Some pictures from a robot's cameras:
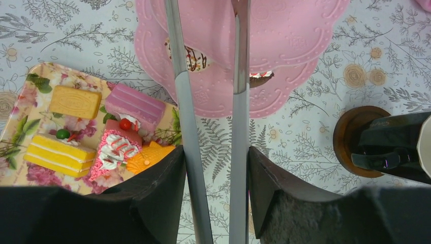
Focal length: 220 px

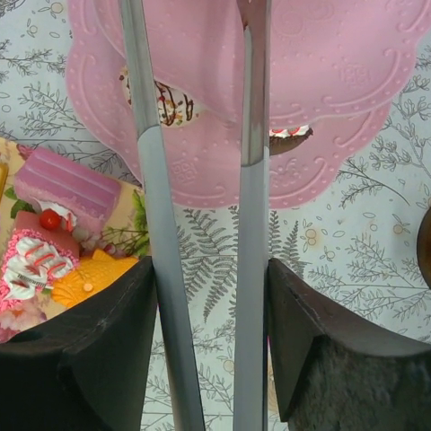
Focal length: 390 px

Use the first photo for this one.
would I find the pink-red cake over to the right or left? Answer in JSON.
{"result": "left"}
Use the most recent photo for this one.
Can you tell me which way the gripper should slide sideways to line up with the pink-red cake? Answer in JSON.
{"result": "left"}
